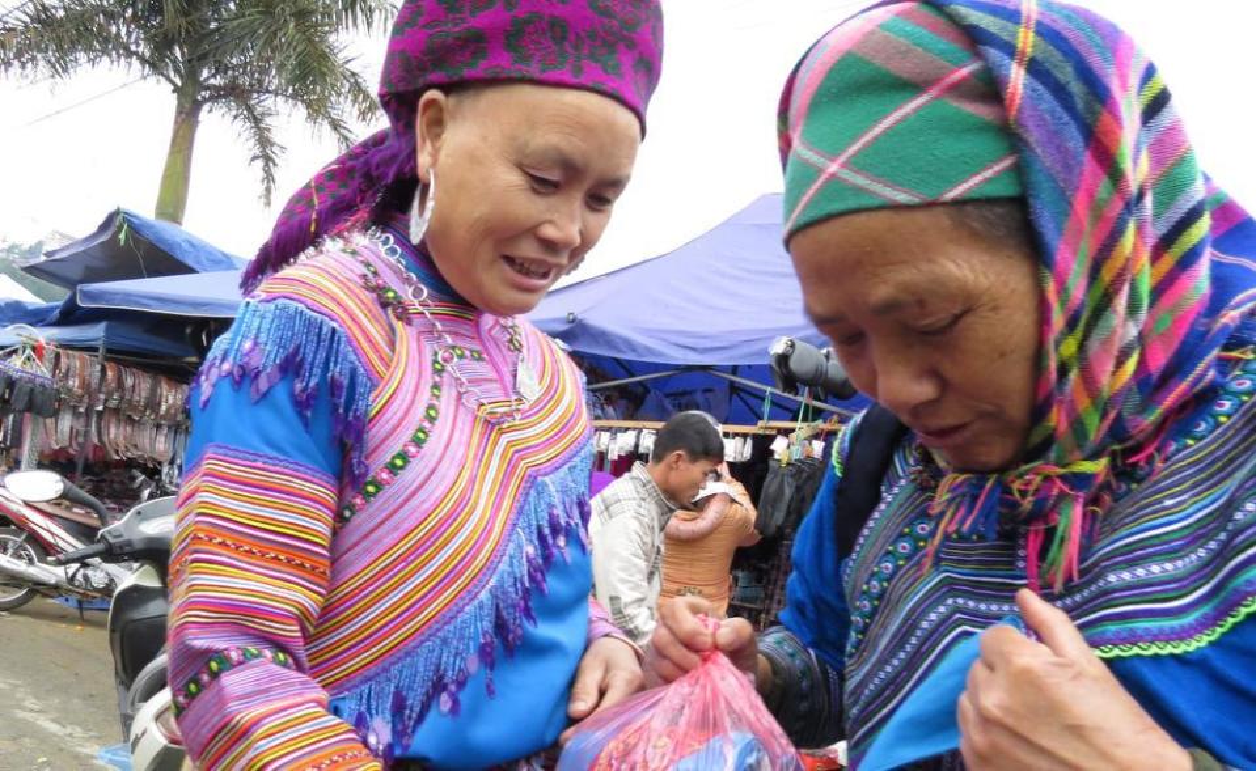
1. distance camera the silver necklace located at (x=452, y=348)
1.304 m.
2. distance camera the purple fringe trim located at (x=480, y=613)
1.213 m.
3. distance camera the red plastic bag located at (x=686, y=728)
1.263 m.
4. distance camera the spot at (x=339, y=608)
1.185 m.
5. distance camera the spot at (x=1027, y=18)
1.089 m.
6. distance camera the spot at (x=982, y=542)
1.162 m.
